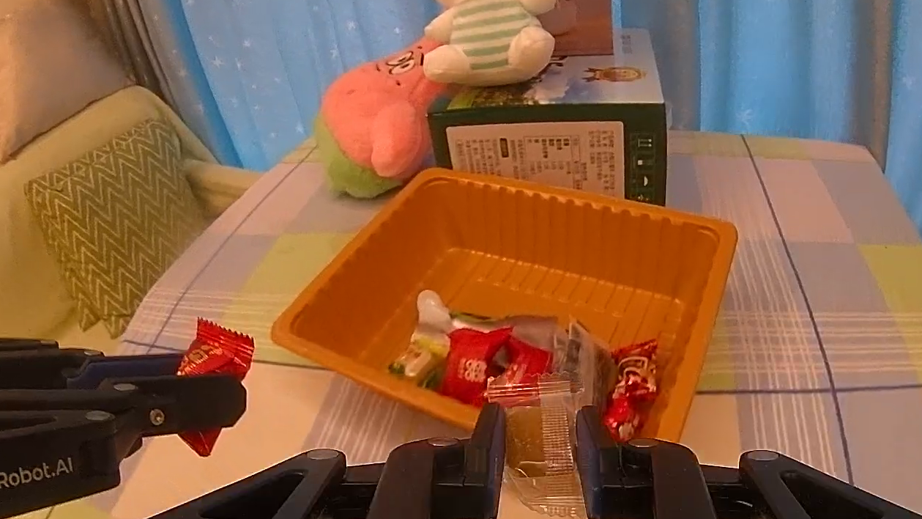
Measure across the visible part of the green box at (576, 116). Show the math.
Physical size ≈ 20.1 cm
Edges: (428, 116), (666, 116)
Apparent size = 666 - 428 = 238 px
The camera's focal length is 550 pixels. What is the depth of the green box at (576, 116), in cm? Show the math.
Distance from the camera = focal length × physical size / apparent size = 550 × 20.1 / 238 = 46.4 cm
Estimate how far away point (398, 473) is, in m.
0.08
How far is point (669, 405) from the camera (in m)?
0.28
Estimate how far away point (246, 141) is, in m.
1.24
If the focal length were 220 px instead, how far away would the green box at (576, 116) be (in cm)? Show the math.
Distance from the camera = focal length × physical size / apparent size = 220 × 20.1 / 238 = 18.6 cm
